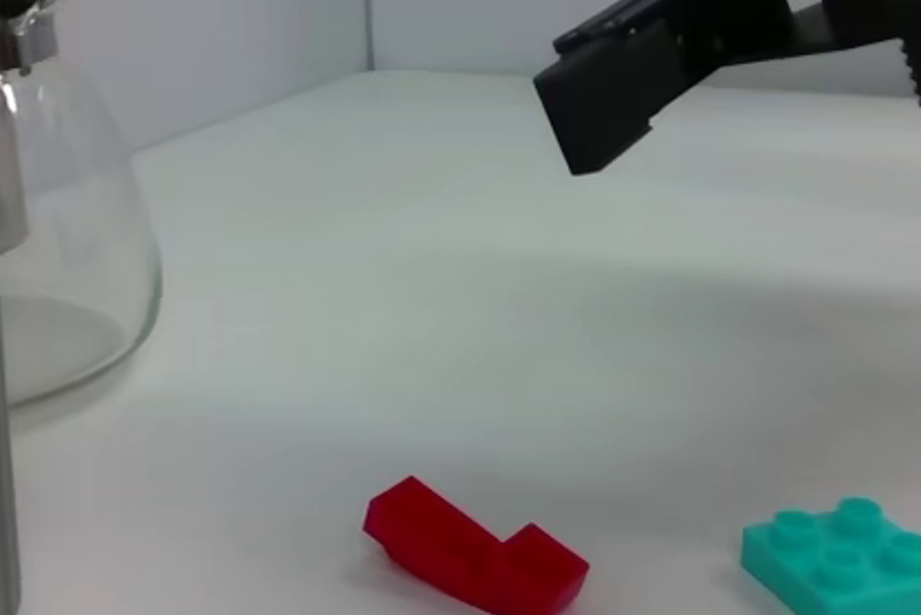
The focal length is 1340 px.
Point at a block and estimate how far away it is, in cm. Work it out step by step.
Pixel: (477, 549)
Edge pixels: (368, 511), (576, 595)
Size in the image = sqrt((576 - 368)^2 + (595 - 511)^2) = 224 px
Physical size ≈ 5.0 cm
Distance from the camera = focal length * physical size / size in the image = 1340 * 5.0 / 224 = 29.9 cm
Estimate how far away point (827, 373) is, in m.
0.396
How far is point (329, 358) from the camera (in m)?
0.424
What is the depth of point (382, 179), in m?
0.628
